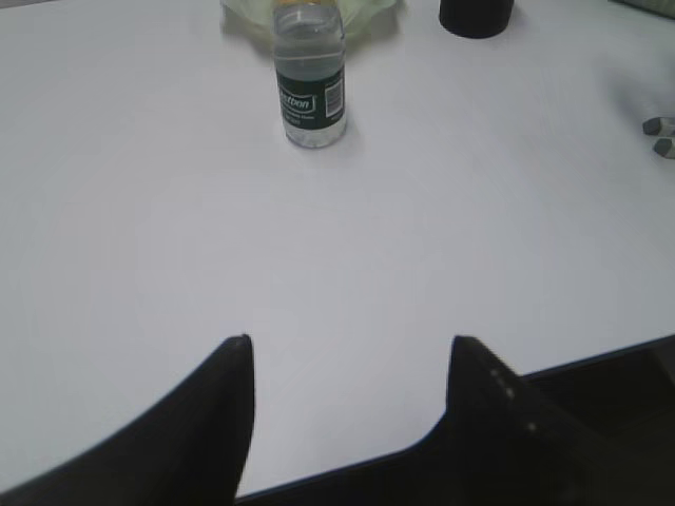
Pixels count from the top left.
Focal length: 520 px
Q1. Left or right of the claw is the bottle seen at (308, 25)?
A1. left

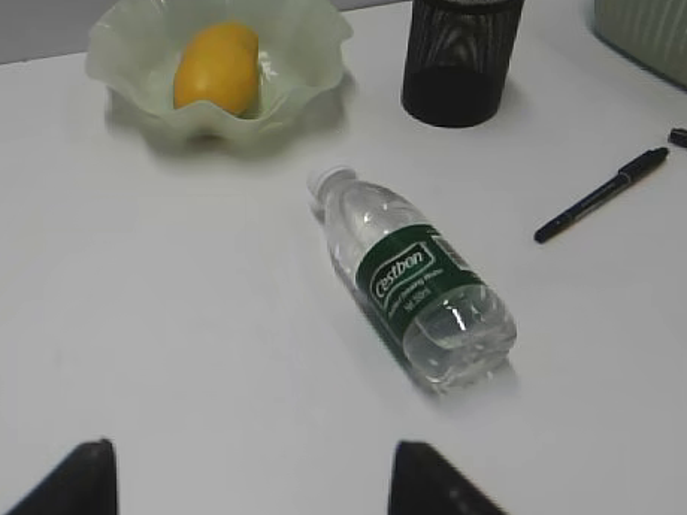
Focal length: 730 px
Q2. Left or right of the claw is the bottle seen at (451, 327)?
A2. right

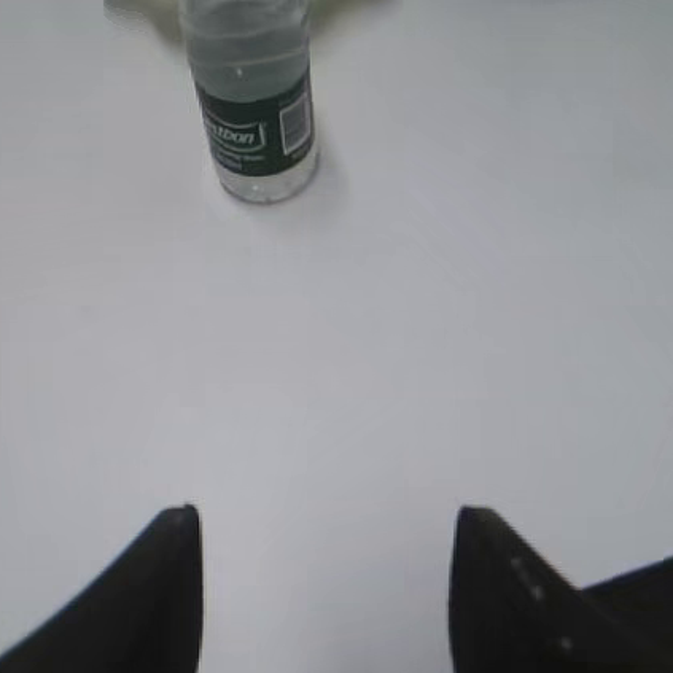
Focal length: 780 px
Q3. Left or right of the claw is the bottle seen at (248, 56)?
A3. left

